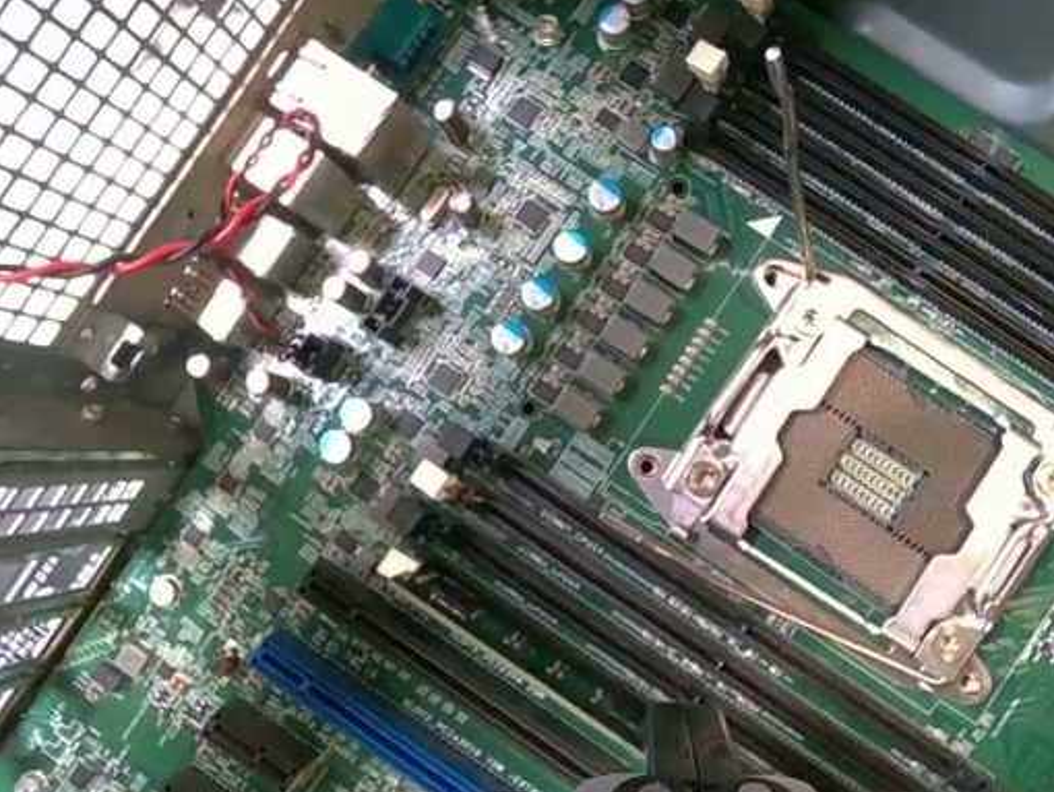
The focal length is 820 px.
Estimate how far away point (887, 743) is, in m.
0.194
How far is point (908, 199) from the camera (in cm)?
19.9
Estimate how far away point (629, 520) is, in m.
0.200
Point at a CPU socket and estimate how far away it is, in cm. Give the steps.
Position in the image: (866, 451)
Edges: (724, 391), (1020, 584)
Apparent span = √((1020 - 724)² + (584 - 391)²) = 353 px
Real span ≈ 8.4 cm
Depth = focal length · real span / apparent span = 820 · 8.4 / 353 = 19.5 cm
